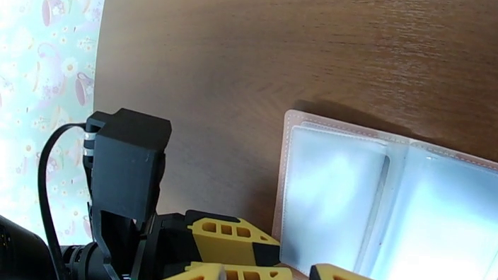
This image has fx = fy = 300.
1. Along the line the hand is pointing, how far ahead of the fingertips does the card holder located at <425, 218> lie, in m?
0.039 m.
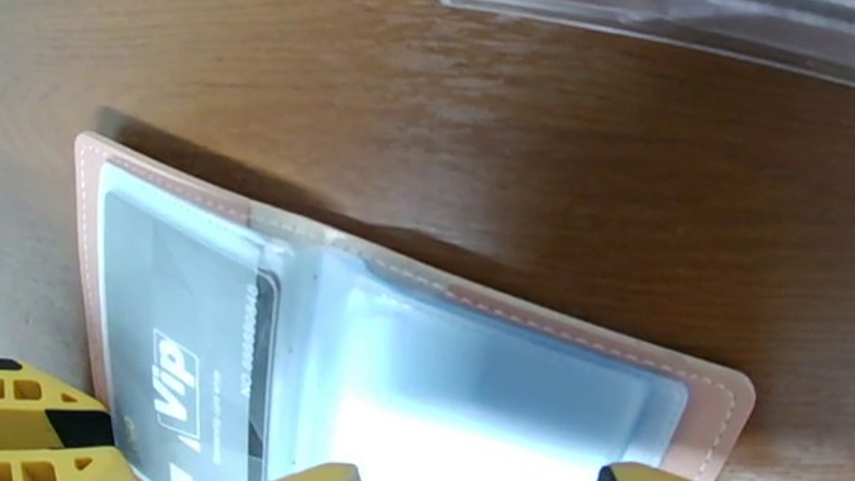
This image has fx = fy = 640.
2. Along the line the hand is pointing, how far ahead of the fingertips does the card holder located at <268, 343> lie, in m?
0.033 m.
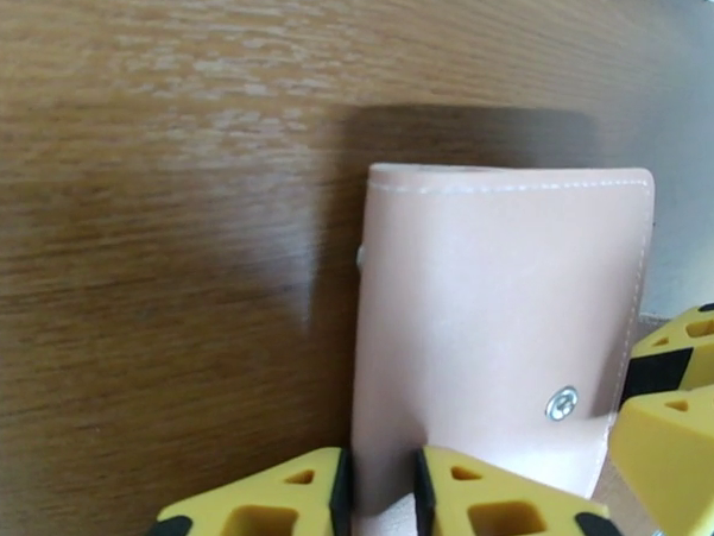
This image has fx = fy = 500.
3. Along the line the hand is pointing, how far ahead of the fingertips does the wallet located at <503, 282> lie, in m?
0.010 m.
